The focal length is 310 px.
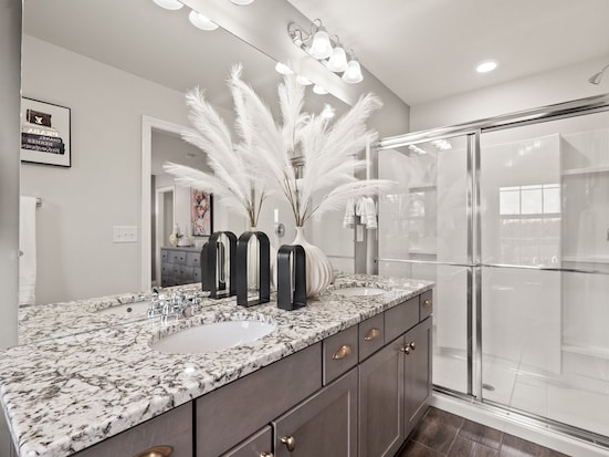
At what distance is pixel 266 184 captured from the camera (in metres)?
1.38

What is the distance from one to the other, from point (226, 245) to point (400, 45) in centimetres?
184

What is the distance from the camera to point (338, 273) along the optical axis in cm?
225

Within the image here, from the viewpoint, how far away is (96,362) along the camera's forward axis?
2.45ft

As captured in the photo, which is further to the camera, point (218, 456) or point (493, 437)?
point (493, 437)

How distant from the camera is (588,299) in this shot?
200 centimetres

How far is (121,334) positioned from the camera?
3.07ft

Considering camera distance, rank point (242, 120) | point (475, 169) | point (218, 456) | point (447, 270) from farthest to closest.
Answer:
point (447, 270)
point (475, 169)
point (242, 120)
point (218, 456)

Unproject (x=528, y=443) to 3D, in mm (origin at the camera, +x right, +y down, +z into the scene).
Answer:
(1260, 1201, 1677)

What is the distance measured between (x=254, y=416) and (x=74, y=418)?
1.24ft

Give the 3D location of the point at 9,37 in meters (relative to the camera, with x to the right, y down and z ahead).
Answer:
(-0.81, -0.53, 0.90)

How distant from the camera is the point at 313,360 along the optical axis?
94 centimetres

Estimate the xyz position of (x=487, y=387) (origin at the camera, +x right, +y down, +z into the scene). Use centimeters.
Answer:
(126, 109, 206)

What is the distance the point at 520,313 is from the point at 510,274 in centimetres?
30

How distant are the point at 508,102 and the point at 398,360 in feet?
8.06

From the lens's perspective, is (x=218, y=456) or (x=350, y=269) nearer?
(x=218, y=456)

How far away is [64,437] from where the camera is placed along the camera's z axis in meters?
0.47

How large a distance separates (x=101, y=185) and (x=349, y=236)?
166 cm

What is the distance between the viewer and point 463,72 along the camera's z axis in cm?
246

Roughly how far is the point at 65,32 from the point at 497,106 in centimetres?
299

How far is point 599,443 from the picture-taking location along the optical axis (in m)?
1.54

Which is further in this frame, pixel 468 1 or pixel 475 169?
pixel 475 169

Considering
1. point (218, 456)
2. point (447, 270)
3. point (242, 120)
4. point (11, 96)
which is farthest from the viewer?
point (447, 270)
